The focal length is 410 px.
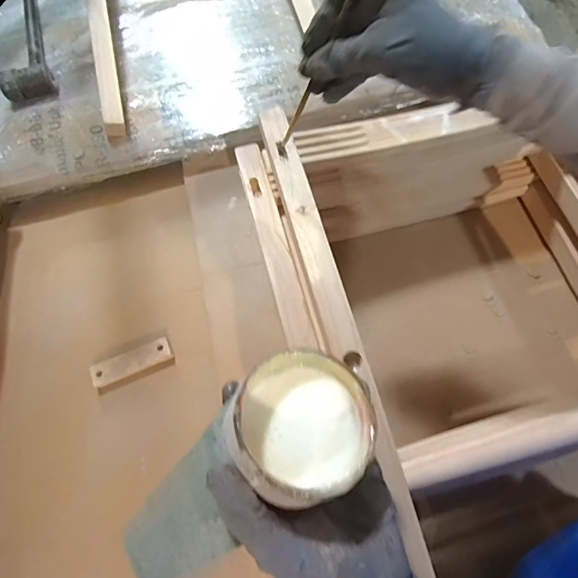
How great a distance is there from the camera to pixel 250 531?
217 millimetres

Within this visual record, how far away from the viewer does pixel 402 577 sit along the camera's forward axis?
236 millimetres

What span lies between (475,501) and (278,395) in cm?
41.9

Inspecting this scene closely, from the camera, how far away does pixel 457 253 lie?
0.632m

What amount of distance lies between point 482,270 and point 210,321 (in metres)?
0.423

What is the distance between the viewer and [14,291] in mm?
684

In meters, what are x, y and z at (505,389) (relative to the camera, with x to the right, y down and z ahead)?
(0.295, 0.137, 0.556)

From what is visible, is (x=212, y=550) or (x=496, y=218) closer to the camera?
(x=212, y=550)

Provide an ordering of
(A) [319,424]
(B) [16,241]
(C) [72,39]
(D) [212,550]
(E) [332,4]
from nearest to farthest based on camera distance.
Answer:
(D) [212,550]
(A) [319,424]
(E) [332,4]
(B) [16,241]
(C) [72,39]

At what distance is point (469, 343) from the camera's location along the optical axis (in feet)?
1.911

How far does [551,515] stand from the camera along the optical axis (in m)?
0.509

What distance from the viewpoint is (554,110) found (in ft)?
0.866

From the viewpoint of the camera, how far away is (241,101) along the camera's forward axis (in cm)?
70.8

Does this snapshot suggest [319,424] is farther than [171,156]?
No

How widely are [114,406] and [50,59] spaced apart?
2.163ft

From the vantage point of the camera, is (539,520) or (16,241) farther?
(16,241)

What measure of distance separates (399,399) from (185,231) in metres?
0.426

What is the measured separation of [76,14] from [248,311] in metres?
0.721

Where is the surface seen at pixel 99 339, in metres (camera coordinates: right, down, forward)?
(-0.286, 0.076, 0.632)

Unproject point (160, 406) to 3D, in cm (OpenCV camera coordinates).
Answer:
(-18.0, 16.5, 58.9)

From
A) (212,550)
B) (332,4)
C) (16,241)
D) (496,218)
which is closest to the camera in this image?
(212,550)

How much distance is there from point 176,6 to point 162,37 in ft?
0.308

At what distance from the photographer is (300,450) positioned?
24.6 cm
